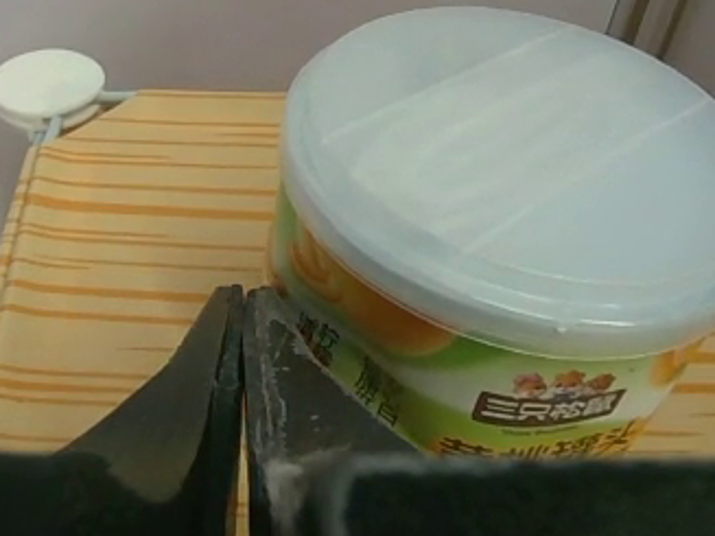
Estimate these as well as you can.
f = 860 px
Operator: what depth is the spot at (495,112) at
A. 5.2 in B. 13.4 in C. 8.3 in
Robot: A
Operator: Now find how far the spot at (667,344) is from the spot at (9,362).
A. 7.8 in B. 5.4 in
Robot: B
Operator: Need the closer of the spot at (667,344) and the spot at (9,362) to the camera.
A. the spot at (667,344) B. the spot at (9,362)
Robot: A
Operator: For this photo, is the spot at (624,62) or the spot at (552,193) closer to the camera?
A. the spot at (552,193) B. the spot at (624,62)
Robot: A
